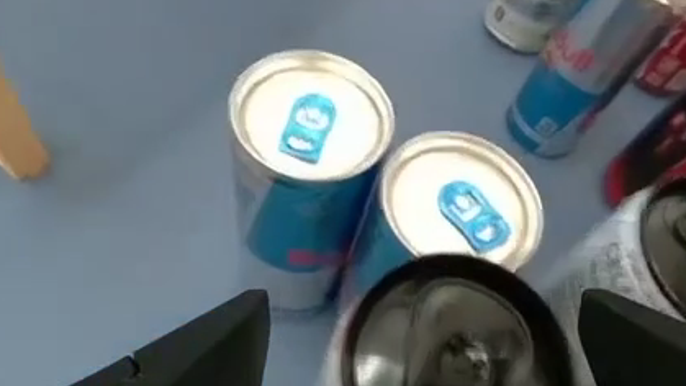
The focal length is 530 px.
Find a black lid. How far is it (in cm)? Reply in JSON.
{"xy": [457, 363], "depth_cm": 12.2}
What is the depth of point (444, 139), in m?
0.17
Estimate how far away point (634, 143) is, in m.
0.33
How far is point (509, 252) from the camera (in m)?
0.16
